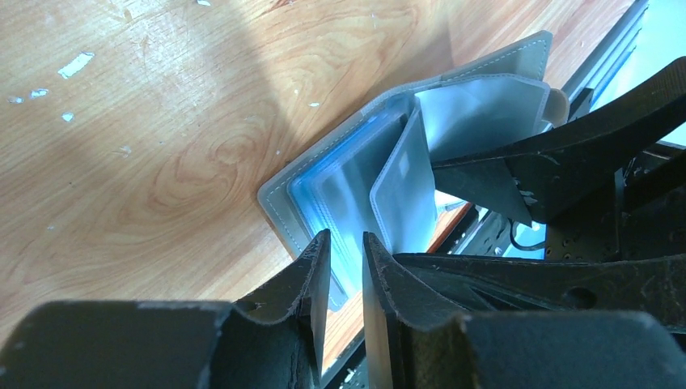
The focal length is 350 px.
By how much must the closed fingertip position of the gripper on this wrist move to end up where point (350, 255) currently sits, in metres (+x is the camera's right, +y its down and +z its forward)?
(0.002, 0.010, 0.020)

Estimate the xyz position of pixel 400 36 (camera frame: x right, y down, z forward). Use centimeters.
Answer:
(2.4, -7.6, 16.5)

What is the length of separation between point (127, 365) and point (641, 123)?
0.173 meters

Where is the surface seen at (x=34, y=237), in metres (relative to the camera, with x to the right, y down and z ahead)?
(-0.085, 0.011, 0.094)

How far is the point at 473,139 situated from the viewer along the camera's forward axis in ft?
0.597

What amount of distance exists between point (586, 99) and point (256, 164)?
441 mm

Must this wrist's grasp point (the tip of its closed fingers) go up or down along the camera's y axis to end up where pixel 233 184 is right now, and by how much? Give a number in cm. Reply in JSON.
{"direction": "up", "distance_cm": 2.2}

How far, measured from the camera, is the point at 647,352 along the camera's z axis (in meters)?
0.031

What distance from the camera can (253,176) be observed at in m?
0.136

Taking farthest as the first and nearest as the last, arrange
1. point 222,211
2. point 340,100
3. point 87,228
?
1. point 340,100
2. point 222,211
3. point 87,228

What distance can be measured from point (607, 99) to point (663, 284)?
0.556 meters

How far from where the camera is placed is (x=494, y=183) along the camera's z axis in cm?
18.4

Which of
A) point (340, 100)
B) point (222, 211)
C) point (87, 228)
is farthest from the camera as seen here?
point (340, 100)

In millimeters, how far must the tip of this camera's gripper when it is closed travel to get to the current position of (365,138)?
44

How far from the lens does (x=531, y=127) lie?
0.546 feet

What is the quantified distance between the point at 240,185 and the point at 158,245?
3.5cm

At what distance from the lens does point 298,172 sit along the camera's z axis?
0.145 metres

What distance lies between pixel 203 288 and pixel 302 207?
5.0cm

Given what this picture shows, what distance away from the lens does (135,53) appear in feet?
0.311

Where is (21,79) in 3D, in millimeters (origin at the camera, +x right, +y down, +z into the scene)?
(-77, -28, 81)

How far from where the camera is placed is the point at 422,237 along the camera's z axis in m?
0.196

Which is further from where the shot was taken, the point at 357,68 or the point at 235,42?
the point at 357,68

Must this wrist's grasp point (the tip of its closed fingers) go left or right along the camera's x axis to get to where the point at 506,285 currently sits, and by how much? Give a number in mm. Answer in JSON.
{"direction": "right", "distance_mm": 60}

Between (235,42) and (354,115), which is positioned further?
(354,115)

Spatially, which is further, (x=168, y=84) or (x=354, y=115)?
(x=354, y=115)

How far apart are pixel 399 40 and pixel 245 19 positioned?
0.080 m

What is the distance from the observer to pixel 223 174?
12.7cm
